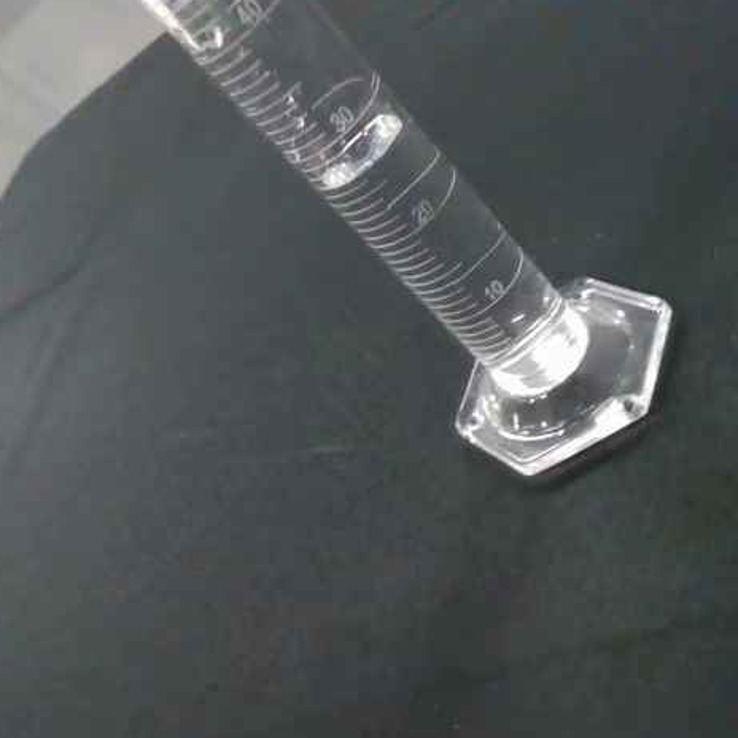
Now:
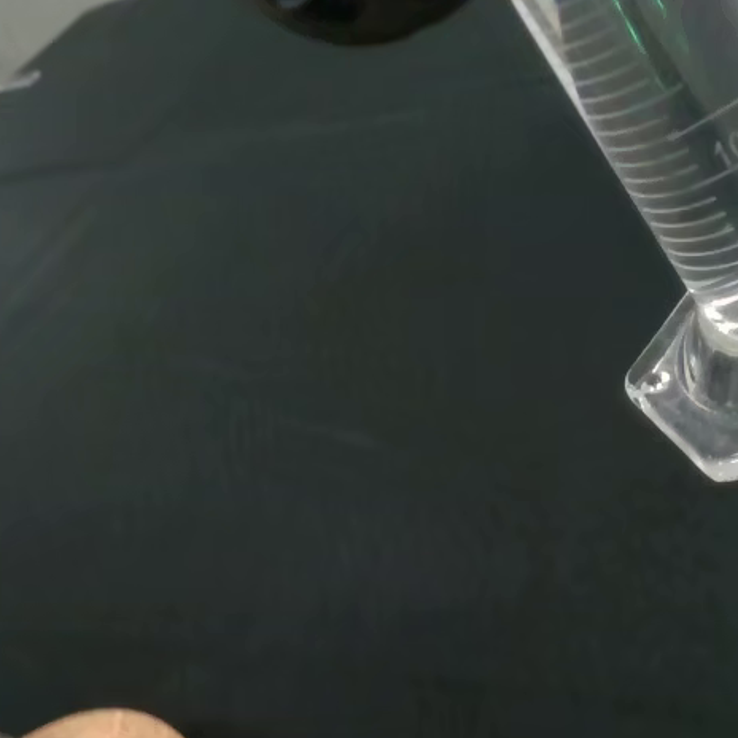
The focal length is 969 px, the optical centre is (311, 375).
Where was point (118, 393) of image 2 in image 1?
[108, 495]
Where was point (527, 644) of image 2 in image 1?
[541, 601]
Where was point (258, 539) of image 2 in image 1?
[257, 593]
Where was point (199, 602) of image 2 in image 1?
[215, 682]
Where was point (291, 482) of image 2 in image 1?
[277, 519]
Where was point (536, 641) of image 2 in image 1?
[550, 594]
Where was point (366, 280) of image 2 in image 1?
[306, 285]
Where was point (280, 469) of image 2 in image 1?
[264, 510]
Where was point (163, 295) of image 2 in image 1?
[131, 382]
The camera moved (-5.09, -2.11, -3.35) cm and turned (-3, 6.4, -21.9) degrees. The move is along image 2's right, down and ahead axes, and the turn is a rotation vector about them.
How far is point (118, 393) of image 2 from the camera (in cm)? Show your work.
In image 1: (108, 495)
Lens distortion: small
With the camera's turn undone = (108, 495) rotated by (3, -6.4, 21.9) degrees = (-27, 340)
Parallax in x = -27 - 118 = -145 px
Pixels from centre = -27 - 311 = -338 px
Depth = (focal length · move right - pixels from centre · move ahead) / parallax = (969 · (-5.09) - (-338) · (-3.35)) / (-145) = (-4932.21 - 1132.3) / (-145) = -6064.51 / (-145) = 41.8 cm
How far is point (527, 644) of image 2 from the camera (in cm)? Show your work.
In image 1: (541, 601)
Lens distortion: small
With the camera's turn undone = (541, 601) rotated by (3, -6.4, 21.9) degrees = (342, 593)
Parallax in x = 342 - 527 = -185 px
Pixels from centre = 342 - 311 = 31 px
Depth = (focal length · move right - pixels from centre · move ahead) / parallax = (969 · (-5.09) - 31 · (-3.35)) / (-185) = (-4932.21 - (-103.85)) / (-185) = -4828.36 / (-185) = 26.1 cm
